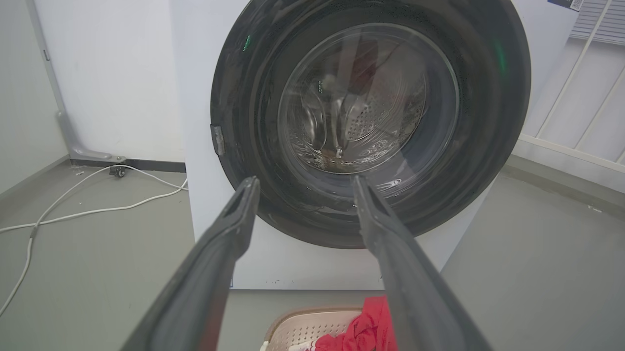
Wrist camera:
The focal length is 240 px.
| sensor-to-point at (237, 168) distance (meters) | 0.40 |
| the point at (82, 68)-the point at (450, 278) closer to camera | point at (450, 278) |
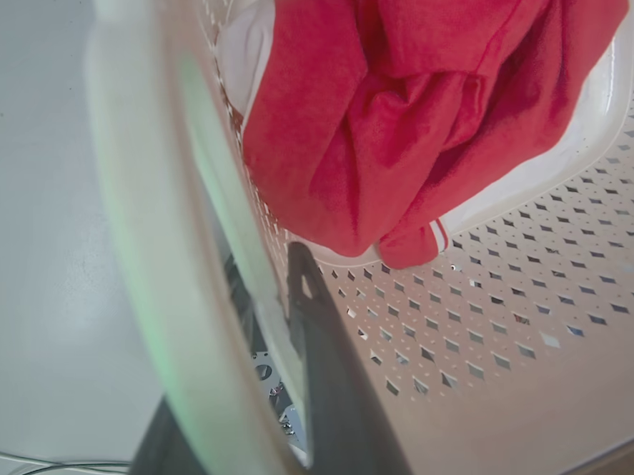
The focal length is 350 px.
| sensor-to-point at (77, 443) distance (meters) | 0.44 |
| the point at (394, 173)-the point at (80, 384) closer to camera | point at (394, 173) |
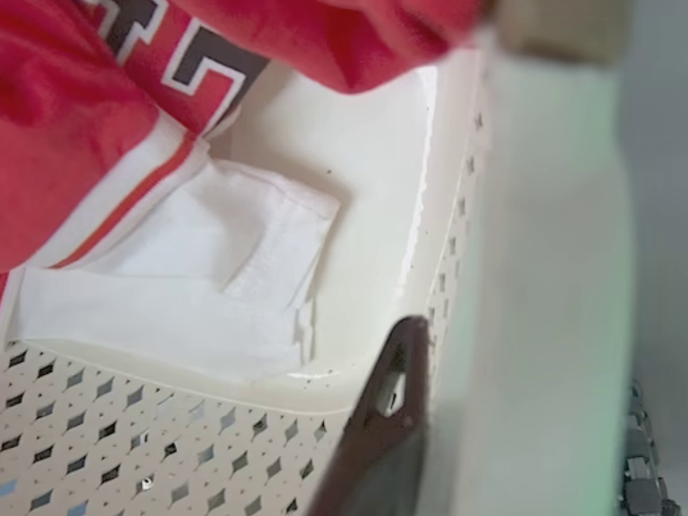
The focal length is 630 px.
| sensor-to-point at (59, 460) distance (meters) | 0.25 |
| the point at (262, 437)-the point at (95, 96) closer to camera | point at (95, 96) |
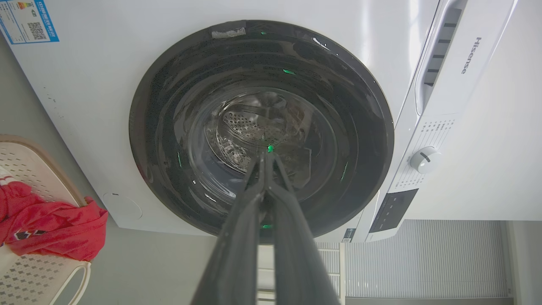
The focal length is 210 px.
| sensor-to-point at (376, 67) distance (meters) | 0.34 |
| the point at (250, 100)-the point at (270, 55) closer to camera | point at (270, 55) |
